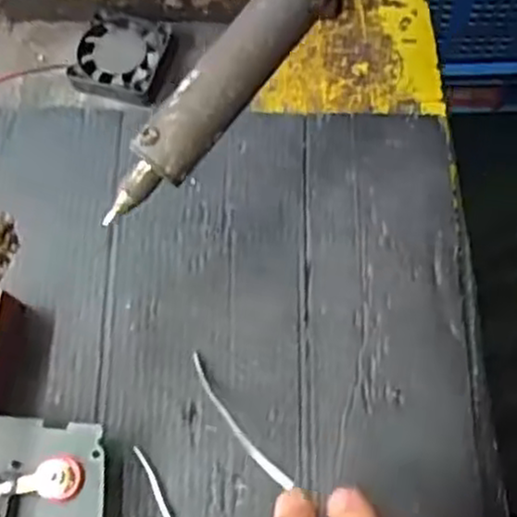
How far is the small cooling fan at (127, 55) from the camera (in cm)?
34.5
